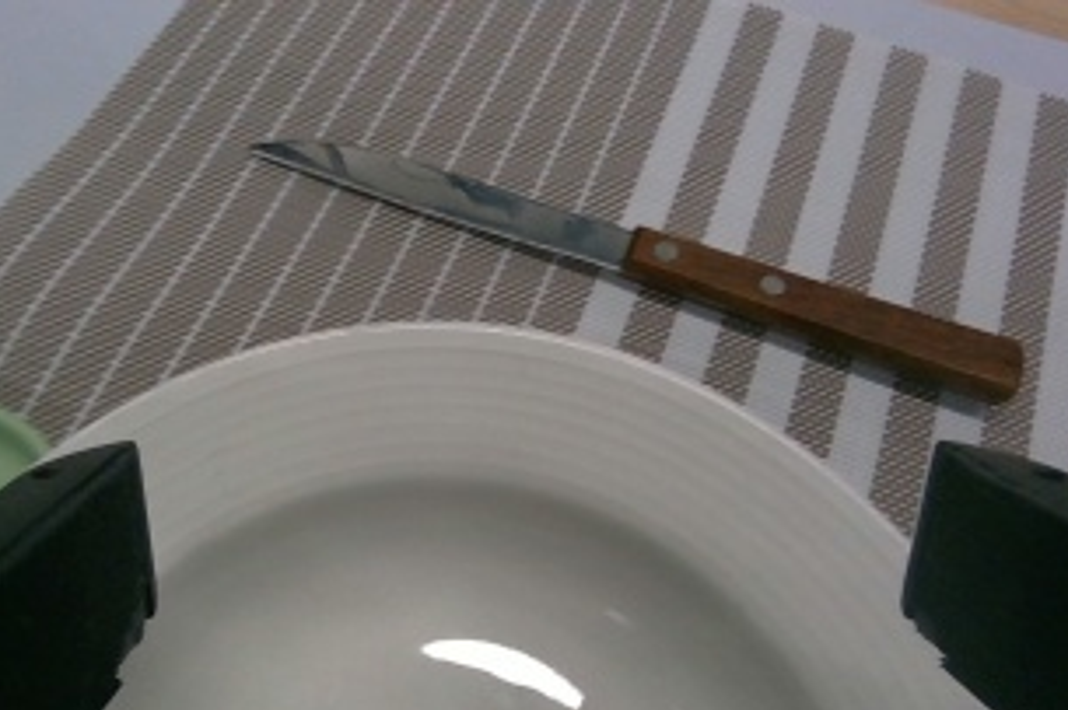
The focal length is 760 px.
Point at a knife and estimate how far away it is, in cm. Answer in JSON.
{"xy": [943, 351], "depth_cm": 18.1}
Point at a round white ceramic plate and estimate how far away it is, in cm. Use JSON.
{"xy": [530, 624], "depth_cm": 15.6}
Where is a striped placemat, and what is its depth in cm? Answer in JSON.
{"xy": [719, 120], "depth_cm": 22.1}
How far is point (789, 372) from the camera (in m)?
0.191
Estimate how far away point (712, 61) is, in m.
0.230
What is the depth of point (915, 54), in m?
0.232
